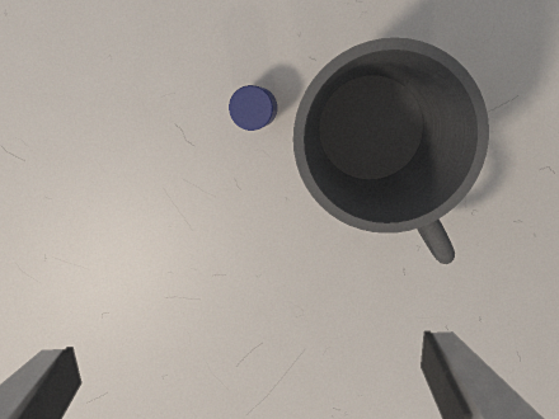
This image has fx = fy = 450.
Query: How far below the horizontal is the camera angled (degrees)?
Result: about 75°
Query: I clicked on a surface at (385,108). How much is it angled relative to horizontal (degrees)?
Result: about 0°
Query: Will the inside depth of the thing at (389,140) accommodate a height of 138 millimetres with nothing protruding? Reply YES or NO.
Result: NO
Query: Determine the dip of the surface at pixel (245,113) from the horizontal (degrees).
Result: about 0°
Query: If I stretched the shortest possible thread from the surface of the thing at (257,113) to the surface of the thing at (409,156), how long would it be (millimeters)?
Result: about 21 millimetres
